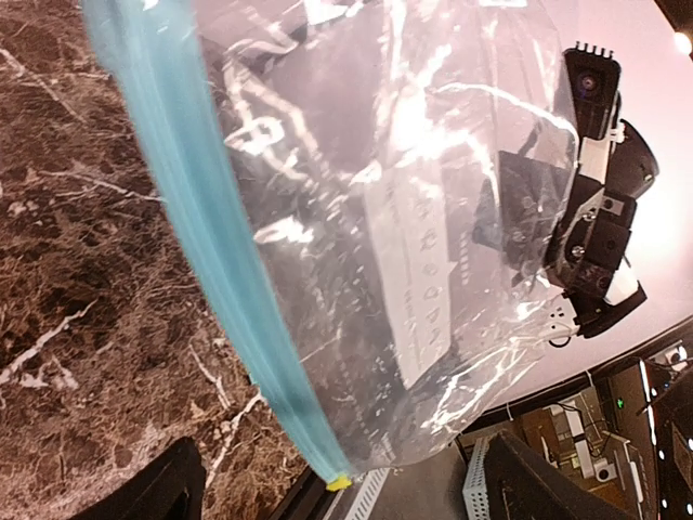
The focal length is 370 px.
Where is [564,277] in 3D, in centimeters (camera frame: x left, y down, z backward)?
(-12.3, 0.9, -17.5)

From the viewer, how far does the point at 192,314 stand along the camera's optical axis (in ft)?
1.097

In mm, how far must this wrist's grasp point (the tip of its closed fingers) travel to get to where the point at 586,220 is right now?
172

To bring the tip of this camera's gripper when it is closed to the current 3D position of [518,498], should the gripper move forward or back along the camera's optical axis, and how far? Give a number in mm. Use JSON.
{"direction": "back", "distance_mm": 21}

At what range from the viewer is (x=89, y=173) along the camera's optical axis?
0.284m

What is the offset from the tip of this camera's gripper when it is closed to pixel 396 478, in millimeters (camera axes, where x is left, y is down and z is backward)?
(-91, 284, -415)

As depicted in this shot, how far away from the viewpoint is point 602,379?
0.659m

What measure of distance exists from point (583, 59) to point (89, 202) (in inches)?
14.93

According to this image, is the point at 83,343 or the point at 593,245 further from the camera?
the point at 83,343

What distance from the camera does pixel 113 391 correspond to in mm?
229

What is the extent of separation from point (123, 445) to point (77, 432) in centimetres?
3.8

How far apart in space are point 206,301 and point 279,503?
0.216 meters

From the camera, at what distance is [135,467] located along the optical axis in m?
0.213

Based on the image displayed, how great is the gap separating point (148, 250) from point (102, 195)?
70mm

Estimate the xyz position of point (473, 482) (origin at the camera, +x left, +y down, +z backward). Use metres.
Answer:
(-0.295, 0.477, -0.667)

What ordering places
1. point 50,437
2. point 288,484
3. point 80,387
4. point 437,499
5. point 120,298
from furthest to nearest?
1. point 437,499
2. point 288,484
3. point 120,298
4. point 80,387
5. point 50,437

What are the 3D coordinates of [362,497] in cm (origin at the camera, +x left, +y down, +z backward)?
(-3.2, 30.5, -41.3)

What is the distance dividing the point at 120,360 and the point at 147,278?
8.3cm

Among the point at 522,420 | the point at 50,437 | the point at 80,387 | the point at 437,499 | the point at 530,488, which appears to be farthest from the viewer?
the point at 522,420

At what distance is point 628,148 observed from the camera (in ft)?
0.696

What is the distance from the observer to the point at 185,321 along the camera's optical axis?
0.324 meters

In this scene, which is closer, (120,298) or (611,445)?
(120,298)

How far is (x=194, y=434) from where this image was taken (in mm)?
272

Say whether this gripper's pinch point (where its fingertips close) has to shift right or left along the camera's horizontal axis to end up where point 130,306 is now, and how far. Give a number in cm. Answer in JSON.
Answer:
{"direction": "left", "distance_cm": 17.5}

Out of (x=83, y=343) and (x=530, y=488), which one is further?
(x=83, y=343)

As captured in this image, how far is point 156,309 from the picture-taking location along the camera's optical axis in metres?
0.300

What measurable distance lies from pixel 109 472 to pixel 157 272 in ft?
0.603
